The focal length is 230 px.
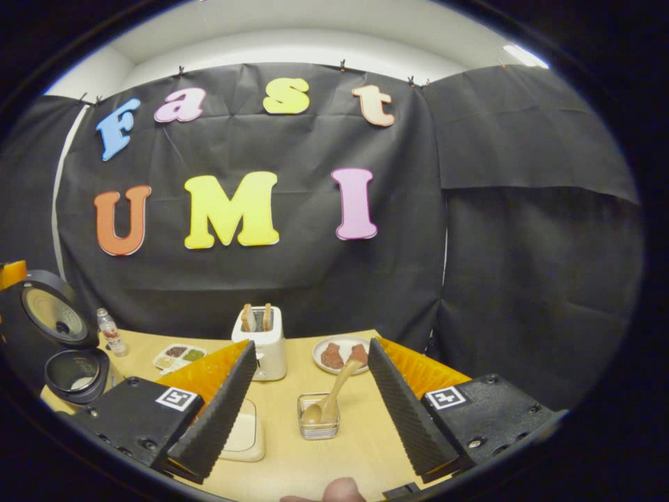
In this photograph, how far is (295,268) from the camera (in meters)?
0.826

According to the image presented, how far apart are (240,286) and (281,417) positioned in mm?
551

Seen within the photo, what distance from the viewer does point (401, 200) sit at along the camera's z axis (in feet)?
3.031

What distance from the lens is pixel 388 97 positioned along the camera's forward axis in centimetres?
86.8

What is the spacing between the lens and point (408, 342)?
984 mm

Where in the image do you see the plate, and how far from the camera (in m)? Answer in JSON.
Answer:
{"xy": [345, 353], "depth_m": 0.630}

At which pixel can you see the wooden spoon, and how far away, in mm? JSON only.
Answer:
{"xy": [332, 400], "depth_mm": 337}

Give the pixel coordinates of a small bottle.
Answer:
(109, 333)

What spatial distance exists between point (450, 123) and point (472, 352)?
3.953 feet

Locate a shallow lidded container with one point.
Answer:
[244, 436]

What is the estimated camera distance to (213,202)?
734 mm

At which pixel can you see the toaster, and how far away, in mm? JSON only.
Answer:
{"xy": [261, 341], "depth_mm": 464}

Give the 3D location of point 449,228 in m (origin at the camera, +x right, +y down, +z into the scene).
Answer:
(0.541, -0.121, 0.951)

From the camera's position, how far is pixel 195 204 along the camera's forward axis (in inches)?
28.01

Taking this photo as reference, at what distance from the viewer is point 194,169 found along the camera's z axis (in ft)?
2.269

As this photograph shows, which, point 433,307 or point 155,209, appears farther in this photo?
point 433,307

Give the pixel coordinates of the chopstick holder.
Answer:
(318, 426)

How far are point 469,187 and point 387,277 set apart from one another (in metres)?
0.586

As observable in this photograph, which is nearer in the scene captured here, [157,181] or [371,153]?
[157,181]

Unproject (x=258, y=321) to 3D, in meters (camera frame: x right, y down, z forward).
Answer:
(-0.206, 0.221, 0.566)

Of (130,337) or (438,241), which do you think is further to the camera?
(438,241)

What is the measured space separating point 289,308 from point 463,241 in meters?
0.809

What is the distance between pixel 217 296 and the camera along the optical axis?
2.445 feet
